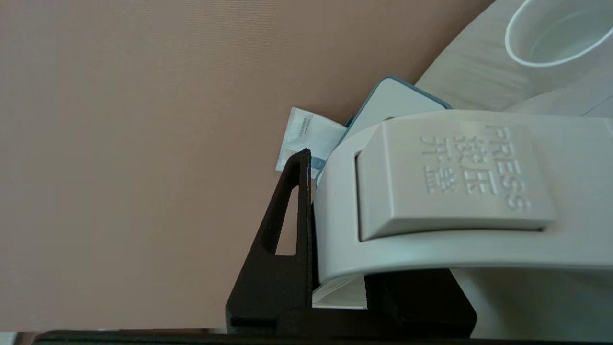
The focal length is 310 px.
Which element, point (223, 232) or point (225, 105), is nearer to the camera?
point (225, 105)

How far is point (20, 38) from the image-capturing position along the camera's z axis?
0.259 meters

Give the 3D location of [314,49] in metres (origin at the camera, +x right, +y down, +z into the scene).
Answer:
(0.006, -0.153, 0.374)

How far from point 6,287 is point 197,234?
0.789 feet

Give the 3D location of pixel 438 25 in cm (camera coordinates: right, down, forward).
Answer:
(17.7, -20.8, 42.7)

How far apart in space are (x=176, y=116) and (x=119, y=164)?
0.295 ft

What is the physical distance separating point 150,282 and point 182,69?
359mm

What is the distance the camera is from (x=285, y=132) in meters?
0.429

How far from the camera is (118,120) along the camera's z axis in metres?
0.331

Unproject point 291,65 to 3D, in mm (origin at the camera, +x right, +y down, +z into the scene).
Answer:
(-21, -134, 376)

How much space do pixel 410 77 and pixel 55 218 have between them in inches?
19.97

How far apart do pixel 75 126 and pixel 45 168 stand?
0.206ft

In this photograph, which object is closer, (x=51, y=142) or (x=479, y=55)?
(x=51, y=142)

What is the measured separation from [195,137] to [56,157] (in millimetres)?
142

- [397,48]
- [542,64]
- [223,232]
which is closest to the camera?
[542,64]

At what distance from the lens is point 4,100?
0.280 m

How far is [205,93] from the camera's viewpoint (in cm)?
35.3

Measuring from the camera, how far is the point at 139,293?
510 millimetres

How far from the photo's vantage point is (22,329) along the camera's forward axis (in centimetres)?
45.7

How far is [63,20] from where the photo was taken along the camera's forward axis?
0.263 metres

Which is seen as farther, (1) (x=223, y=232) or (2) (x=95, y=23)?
(1) (x=223, y=232)

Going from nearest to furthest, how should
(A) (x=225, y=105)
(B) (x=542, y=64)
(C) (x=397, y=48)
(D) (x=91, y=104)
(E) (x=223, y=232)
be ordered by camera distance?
(B) (x=542, y=64) → (D) (x=91, y=104) → (A) (x=225, y=105) → (C) (x=397, y=48) → (E) (x=223, y=232)

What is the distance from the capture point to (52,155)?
325mm
